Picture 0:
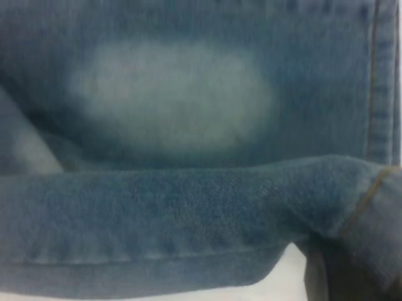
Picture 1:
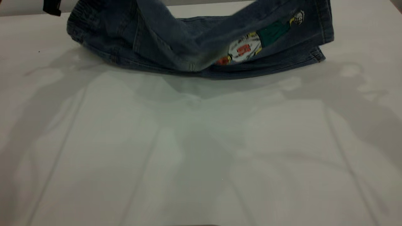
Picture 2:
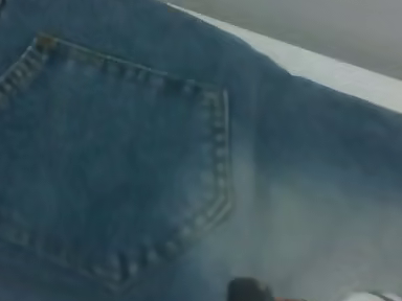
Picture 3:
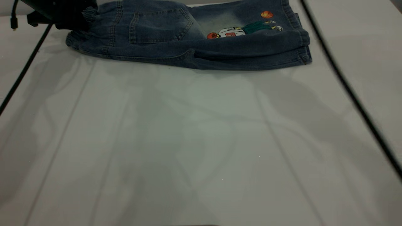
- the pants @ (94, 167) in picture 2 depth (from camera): 31.7 cm
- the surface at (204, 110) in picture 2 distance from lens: 33.7 cm
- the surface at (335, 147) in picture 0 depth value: 30.2 cm
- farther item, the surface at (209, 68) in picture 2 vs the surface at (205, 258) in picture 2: the surface at (209, 68) in picture 2
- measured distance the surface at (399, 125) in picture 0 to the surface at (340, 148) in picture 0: 4.7 cm
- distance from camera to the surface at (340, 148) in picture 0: 30.2 cm
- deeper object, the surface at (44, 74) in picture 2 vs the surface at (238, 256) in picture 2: the surface at (44, 74) in picture 2
